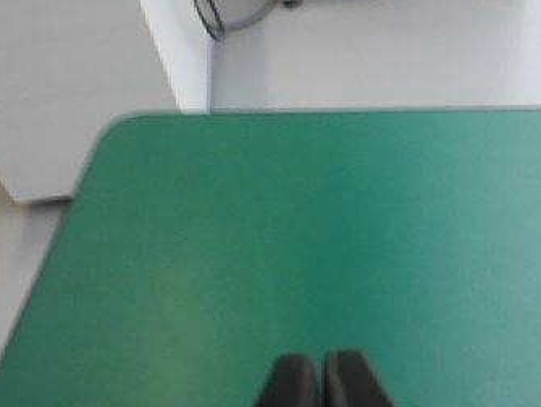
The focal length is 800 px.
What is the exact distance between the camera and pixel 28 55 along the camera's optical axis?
1563 mm

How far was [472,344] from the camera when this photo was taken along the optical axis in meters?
0.485

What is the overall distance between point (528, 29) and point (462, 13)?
0.171 metres

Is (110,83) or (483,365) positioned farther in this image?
(110,83)

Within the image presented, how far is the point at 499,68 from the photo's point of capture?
180.7cm

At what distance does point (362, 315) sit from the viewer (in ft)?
1.680

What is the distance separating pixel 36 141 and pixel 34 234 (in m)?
0.266

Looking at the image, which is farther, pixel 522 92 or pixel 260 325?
pixel 522 92

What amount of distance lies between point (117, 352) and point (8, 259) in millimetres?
1421

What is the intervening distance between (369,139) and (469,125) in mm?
77

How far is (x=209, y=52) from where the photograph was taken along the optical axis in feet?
6.713

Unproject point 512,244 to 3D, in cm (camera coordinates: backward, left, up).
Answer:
(-52.8, -16.2, -2.8)

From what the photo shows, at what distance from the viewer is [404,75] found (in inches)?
72.95

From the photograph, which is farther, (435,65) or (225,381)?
(435,65)

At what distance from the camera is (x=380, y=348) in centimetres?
49.4

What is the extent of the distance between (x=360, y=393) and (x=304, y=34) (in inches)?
77.42

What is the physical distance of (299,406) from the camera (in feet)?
0.322

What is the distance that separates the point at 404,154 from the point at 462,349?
17.2cm

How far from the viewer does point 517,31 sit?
1.875 meters

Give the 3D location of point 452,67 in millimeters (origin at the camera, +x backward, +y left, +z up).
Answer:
(-1839, -424, 318)

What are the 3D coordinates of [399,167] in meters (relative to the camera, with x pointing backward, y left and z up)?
(-0.591, -0.096, 0.027)
